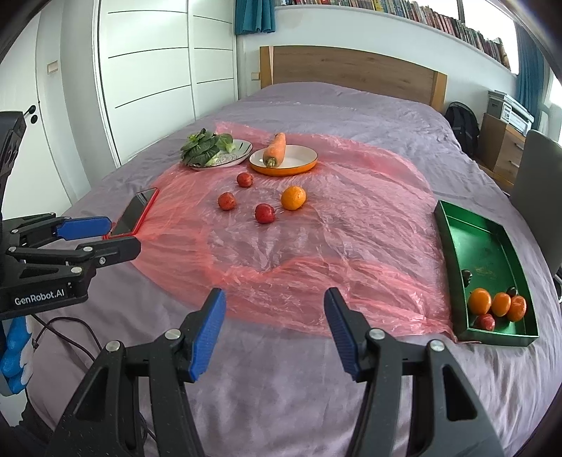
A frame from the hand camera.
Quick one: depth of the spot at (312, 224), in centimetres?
33 cm
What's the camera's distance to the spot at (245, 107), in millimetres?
1055 mm
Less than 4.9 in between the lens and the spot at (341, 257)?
No
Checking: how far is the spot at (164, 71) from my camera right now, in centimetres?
90 cm
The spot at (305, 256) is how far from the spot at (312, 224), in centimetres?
7 cm
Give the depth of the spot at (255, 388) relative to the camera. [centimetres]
17 cm
